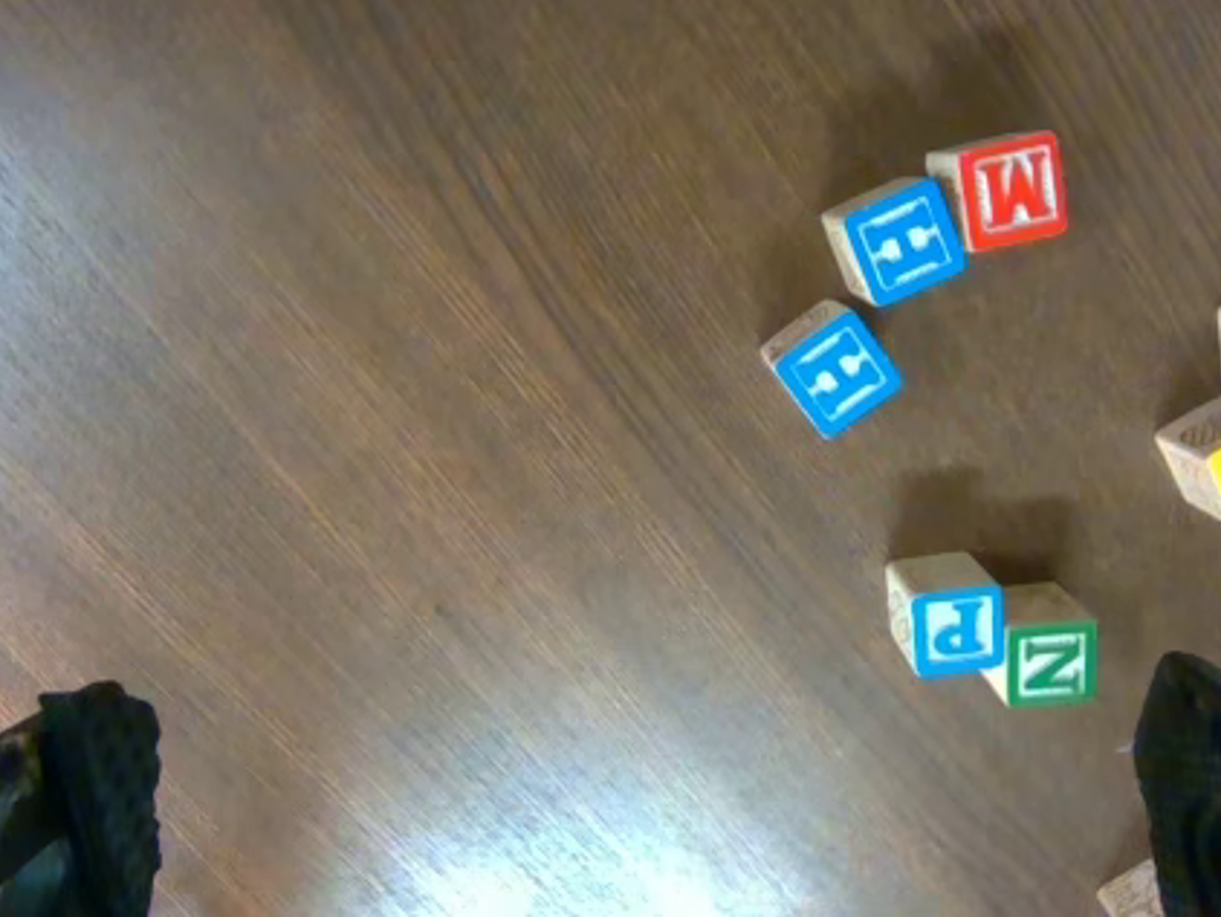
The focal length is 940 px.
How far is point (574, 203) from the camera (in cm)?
30.8
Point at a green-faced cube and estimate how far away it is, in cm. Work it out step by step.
Position in the image: (1043, 675)
Endpoints: (1041, 585), (1041, 707)
Apparent size = 707 - 585 = 122 px
Actual size ≈ 4.1 cm
Depth = focal length × actual size / apparent size = 940 × 4.1 / 122 = 31.6 cm
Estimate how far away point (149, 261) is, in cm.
31.2
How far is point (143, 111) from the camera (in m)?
0.301
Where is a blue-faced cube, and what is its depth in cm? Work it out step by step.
Position in the image: (837, 371)
Endpoints: (799, 321), (866, 412)
Apparent size = √((866 - 799)² + (412 - 321)²) = 113 px
Actual size ≈ 3.5 cm
Depth = focal length × actual size / apparent size = 940 × 3.5 / 113 = 29.1 cm
